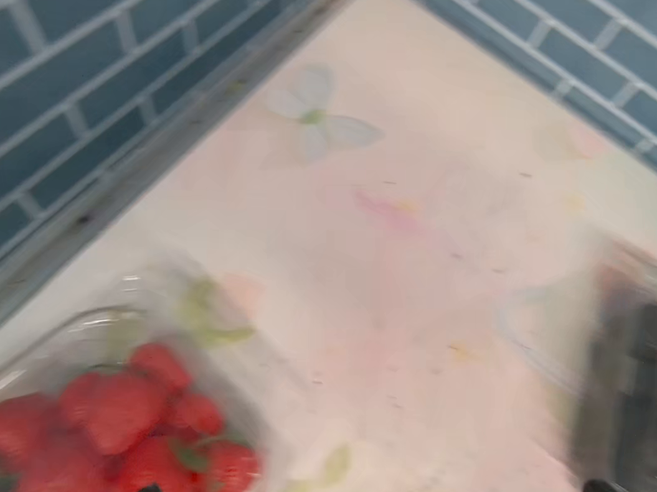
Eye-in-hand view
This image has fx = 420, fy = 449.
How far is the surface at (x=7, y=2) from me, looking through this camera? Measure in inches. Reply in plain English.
From the viewpoint of this photo, the surface at (x=7, y=2) is 12 in away.

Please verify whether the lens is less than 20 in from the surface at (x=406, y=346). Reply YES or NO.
YES.

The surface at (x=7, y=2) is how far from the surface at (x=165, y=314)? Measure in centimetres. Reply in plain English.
The actual distance between the surface at (x=165, y=314) and the surface at (x=7, y=2) is close to 21 cm.

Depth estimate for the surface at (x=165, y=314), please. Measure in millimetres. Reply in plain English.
The surface at (x=165, y=314) lies at roughly 327 mm from the camera.

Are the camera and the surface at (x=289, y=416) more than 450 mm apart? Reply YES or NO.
NO.

